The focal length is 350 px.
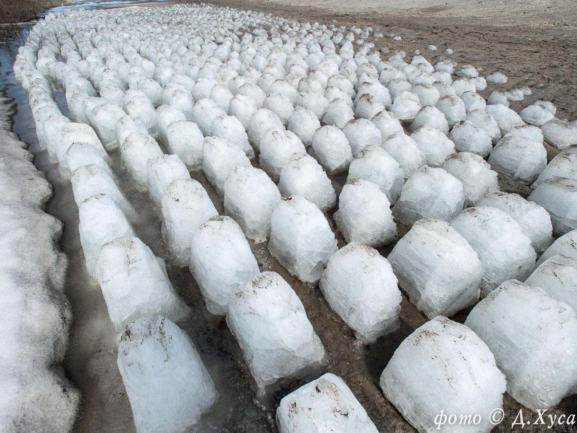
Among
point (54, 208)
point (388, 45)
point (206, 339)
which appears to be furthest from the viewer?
point (388, 45)

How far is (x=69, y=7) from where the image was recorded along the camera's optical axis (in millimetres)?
16065

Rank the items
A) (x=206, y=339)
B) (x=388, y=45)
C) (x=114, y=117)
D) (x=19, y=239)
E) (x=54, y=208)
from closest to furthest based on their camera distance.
(x=206, y=339) → (x=19, y=239) → (x=54, y=208) → (x=114, y=117) → (x=388, y=45)

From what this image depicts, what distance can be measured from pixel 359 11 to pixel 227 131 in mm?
10582

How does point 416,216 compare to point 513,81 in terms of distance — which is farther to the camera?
point 513,81

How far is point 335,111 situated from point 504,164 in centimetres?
137

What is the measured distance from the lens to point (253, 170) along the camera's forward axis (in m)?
2.01

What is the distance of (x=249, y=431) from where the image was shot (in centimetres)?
128

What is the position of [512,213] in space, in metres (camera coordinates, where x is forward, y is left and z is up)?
(1.75, -1.13, 0.01)

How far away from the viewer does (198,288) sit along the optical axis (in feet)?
5.92

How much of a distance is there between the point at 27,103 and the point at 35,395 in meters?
4.19

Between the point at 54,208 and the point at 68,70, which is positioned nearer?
the point at 54,208

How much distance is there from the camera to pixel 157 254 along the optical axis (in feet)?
6.72

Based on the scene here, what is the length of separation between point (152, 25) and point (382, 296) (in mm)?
9323

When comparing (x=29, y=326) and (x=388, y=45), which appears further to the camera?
(x=388, y=45)

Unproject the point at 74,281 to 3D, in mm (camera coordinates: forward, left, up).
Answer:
(1894, 1122, -338)

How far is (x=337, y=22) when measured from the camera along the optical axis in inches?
348

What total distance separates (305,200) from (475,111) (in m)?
2.09

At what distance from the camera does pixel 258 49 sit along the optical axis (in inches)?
218

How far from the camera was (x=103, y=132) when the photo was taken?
9.85ft

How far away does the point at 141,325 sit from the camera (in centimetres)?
127

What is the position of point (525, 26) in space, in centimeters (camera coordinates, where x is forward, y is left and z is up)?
(719, -490, 393)

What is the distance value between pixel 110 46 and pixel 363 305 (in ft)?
20.1
